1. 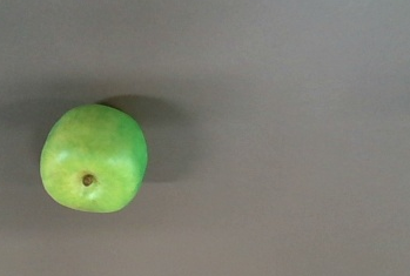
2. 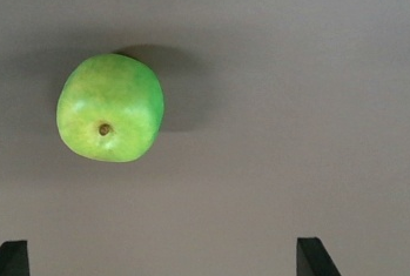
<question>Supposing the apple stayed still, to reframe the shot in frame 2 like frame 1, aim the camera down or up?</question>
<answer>up</answer>
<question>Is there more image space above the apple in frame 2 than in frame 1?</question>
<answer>no</answer>
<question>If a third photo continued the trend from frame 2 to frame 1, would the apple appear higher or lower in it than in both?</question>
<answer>lower</answer>
